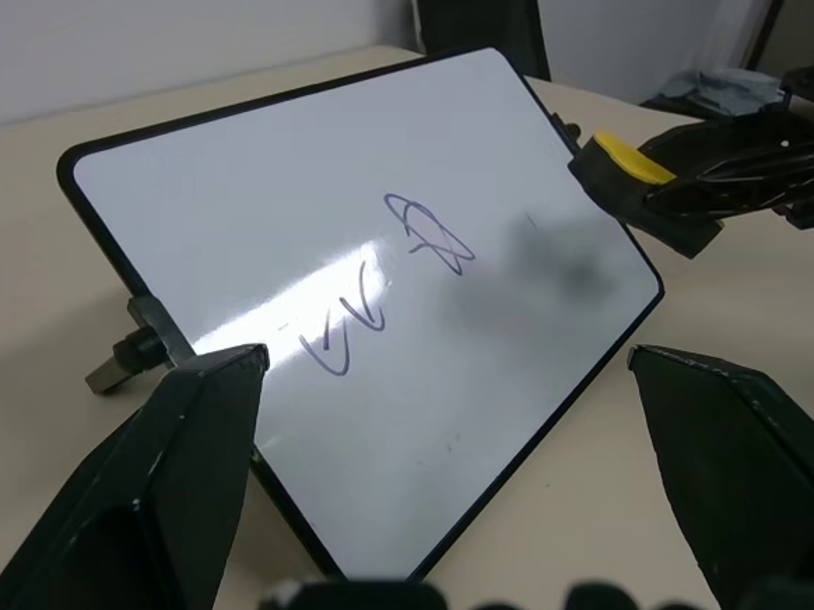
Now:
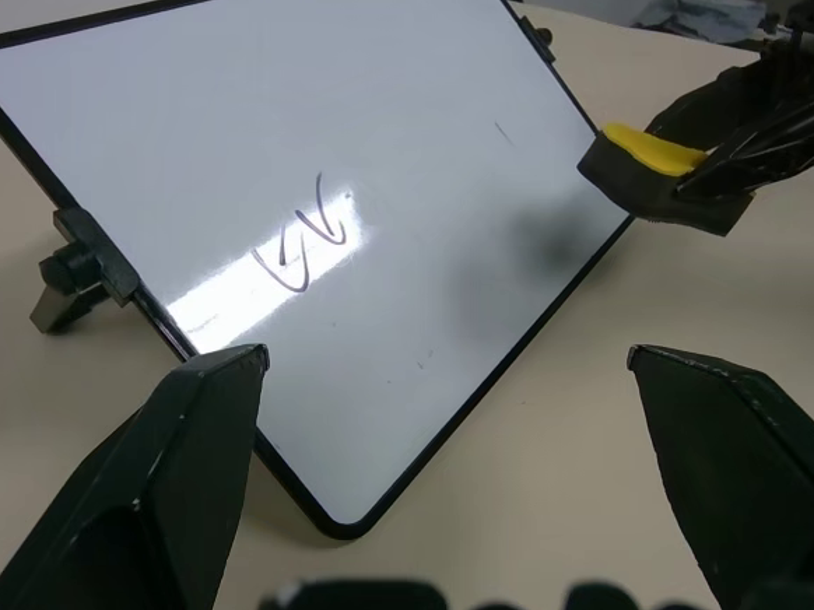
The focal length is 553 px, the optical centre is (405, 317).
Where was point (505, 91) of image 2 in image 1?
[535, 183]
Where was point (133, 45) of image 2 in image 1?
[205, 147]
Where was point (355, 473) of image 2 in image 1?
[385, 552]
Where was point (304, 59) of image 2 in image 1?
[353, 157]
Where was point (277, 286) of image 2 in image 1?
[321, 369]
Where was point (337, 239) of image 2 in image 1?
[377, 326]
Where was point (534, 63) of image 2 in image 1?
[563, 156]
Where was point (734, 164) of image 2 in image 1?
moved
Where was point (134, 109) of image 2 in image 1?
[203, 205]
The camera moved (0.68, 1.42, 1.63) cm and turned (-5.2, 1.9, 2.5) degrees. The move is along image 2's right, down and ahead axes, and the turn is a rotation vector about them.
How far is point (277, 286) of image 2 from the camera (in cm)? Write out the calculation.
In image 1: (321, 369)
Lens distortion: small
Without the rotation = (321, 369) rotated by (5.2, -1.9, -2.5) degrees = (304, 323)
Parallax in y = 323 - 286 = 37 px
Pixels from centre = 323 - 317 = 6 px
Depth = (focal length * move down - pixels from centre * move ahead) / parallax = (553 * 1.42 - 6 * 1.63) / 37 = (785.26 - 9.78) / 37 = 775.48 / 37 = 21.0 cm
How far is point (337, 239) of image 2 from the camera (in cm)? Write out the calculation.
In image 1: (377, 326)
Lens distortion: small
Without the rotation = (377, 326) rotated by (5.2, -1.9, -2.5) degrees = (358, 277)
Parallax in y = 277 - 239 = 38 px
Pixels from centre = 277 - 317 = -40 px
Depth = (focal length * move down - pixels from centre * move ahead) / parallax = (553 * 1.42 - (-40) * 1.63) / 38 = (785.26 - (-65.2)) / 38 = 850.46 / 38 = 22.4 cm
